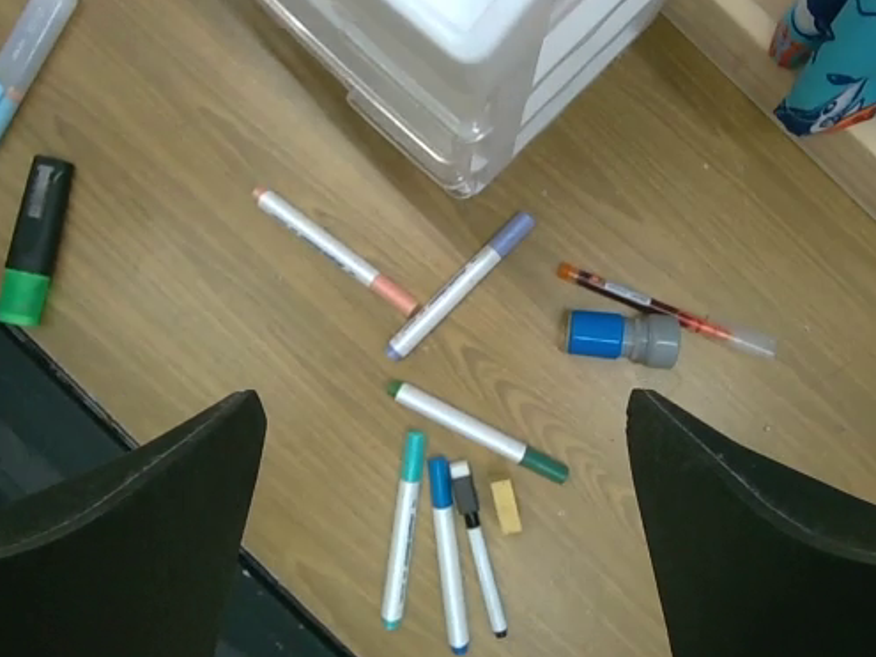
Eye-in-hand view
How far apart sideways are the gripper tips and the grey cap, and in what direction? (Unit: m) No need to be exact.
Approximately 0.12 metres to the right.

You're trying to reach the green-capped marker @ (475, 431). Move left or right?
The green-capped marker @ (475, 431)? right.

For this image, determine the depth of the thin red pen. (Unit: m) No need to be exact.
Estimated at 0.43 metres.

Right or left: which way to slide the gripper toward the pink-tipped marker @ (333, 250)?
Should be left.

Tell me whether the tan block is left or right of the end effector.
Right, I think.

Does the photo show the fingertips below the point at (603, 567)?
No.

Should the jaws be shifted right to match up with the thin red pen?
Yes

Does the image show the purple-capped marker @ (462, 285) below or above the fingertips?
In the image, the purple-capped marker @ (462, 285) is above the fingertips.

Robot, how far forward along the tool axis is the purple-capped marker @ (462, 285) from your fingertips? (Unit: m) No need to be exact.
About 0.21 metres along the axis.

